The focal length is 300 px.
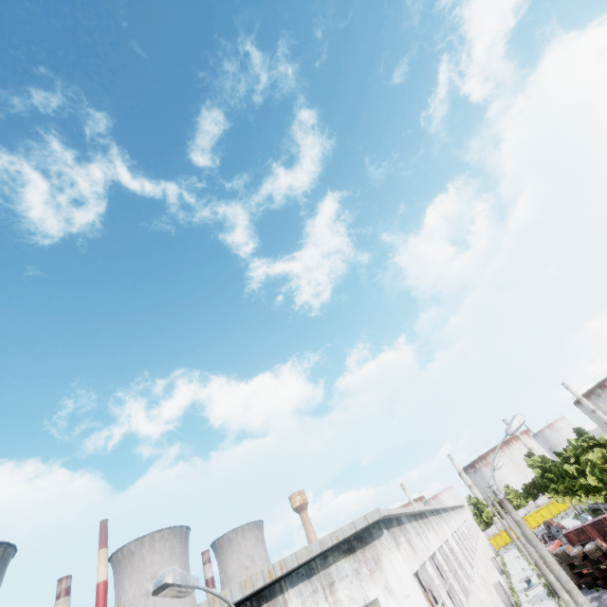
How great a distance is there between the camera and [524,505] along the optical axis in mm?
78250

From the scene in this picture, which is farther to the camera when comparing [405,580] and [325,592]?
[325,592]

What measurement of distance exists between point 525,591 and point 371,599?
40.8m

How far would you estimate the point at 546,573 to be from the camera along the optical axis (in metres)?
19.8

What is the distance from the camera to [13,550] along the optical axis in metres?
69.1

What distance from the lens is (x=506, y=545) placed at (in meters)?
68.8

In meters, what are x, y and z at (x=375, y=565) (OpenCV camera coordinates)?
(2.67, 9.77, 11.31)

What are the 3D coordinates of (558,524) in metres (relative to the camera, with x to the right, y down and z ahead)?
(39.75, 34.57, 47.38)

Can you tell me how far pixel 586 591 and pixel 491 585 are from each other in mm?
8238

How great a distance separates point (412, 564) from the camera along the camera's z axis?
39.8ft

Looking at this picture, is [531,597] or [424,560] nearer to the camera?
[424,560]

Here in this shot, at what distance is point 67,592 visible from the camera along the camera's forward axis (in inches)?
3012

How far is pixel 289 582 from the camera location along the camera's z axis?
12242mm

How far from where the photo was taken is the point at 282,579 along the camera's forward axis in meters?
12.4

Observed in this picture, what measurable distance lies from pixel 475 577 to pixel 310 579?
19.3m

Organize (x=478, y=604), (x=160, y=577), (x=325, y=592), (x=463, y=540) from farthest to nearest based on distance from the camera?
(x=463, y=540)
(x=478, y=604)
(x=325, y=592)
(x=160, y=577)

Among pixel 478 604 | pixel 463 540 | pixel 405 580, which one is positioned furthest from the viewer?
pixel 463 540

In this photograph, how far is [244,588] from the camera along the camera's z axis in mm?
12305

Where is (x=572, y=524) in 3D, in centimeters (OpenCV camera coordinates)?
(4709, 3879, 5316)

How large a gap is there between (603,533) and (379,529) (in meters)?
34.8

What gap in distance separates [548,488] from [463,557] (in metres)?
42.8

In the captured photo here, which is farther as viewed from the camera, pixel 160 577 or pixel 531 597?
pixel 531 597

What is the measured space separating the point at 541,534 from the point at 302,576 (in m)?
57.2
